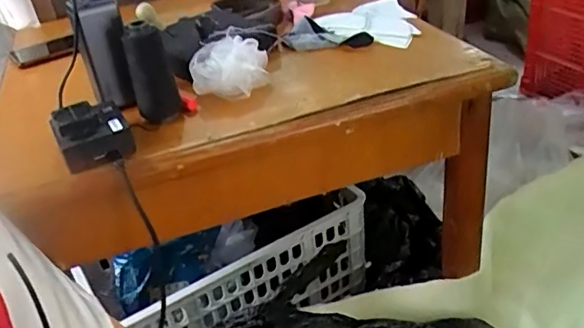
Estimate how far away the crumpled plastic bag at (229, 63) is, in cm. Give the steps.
Opposite edges: (188, 66), (266, 66)
Physical span ≈ 9.6 cm
Span in pixels = 266 - 188 = 78 px
Focal length ≈ 550 px
Depth = focal length * physical span / span in pixels = 550 * 9.6 / 78 = 67.7 cm
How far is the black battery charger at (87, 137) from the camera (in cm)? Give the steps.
Opposite edges: (57, 145), (127, 122)
Physical span ≈ 7.8 cm
Span in pixels = sqrt((127 - 57)^2 + (145 - 122)^2) = 74 px
Depth = focal length * physical span / span in pixels = 550 * 7.8 / 74 = 58.0 cm
